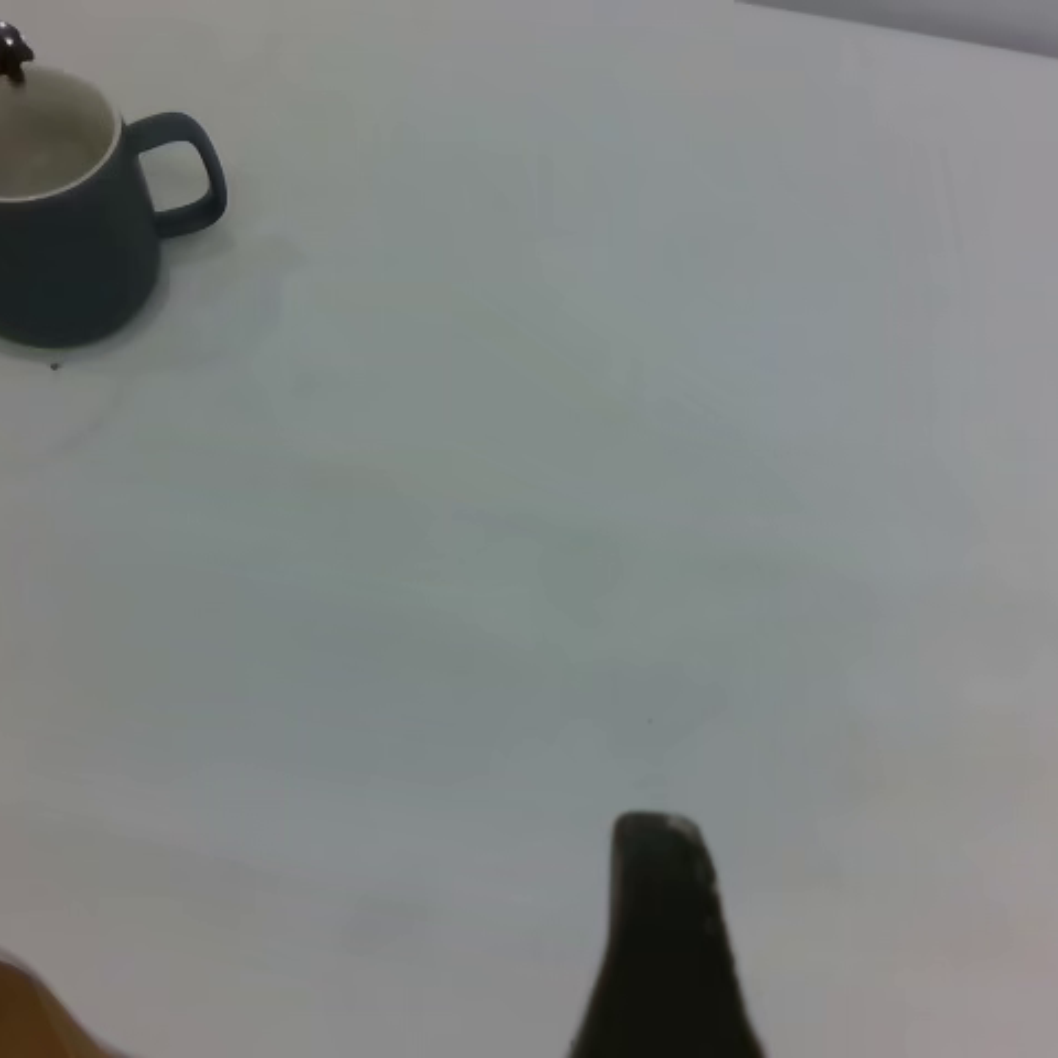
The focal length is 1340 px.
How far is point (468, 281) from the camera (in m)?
0.622
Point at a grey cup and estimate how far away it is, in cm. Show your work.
Position in the image: (47, 230)
Edge pixels: (46, 69), (104, 336)
Apparent size = √((104 - 46)² + (336 - 69)²) = 273 px
True size ≈ 11.1 cm
Depth = focal length × true size / apparent size = 1340 × 11.1 / 273 = 54.5 cm
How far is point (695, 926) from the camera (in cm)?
10.3
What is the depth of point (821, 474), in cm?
57.2
